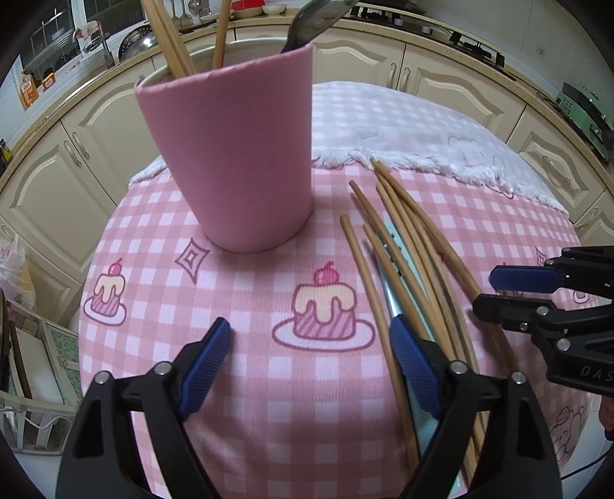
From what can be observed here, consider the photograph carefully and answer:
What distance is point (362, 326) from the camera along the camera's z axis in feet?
0.407

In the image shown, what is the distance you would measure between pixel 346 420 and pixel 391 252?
0.332 ft

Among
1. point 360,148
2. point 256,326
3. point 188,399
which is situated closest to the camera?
point 188,399

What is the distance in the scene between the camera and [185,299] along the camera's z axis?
0.128 metres

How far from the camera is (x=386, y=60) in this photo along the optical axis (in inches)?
21.21

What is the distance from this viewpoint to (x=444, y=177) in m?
0.185

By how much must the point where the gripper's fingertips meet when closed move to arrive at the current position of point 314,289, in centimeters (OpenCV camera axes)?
(0.3, -1.6, 0.3)

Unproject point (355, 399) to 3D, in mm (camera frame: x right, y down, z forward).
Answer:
(24, 73, 104)

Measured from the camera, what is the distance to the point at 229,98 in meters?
0.060

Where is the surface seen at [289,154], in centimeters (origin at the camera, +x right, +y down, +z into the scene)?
(-0.9, -4.5, 9.8)

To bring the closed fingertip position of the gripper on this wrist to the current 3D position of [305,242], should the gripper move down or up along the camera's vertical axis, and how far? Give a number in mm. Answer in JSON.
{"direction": "up", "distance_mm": 44}

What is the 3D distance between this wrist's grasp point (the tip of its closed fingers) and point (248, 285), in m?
0.040

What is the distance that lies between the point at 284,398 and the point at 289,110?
5.16 inches

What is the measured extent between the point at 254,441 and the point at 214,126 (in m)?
0.142

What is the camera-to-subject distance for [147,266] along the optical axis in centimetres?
13.8

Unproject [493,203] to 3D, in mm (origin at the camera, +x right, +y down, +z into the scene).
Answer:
(179, -52, 174)

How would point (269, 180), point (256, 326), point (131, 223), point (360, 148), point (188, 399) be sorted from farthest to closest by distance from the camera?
1. point (360, 148)
2. point (131, 223)
3. point (256, 326)
4. point (269, 180)
5. point (188, 399)

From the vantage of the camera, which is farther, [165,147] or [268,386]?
[268,386]

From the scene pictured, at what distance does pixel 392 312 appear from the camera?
12.6cm

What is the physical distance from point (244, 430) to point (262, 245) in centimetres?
10.7

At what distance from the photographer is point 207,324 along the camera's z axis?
0.400ft

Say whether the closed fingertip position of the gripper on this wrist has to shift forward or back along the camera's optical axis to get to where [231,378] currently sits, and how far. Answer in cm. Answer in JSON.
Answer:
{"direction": "back", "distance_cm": 2.2}

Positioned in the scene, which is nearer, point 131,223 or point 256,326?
point 256,326

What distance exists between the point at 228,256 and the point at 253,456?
0.120 metres

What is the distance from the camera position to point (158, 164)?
7.47 inches

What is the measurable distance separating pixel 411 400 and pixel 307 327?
0.233ft
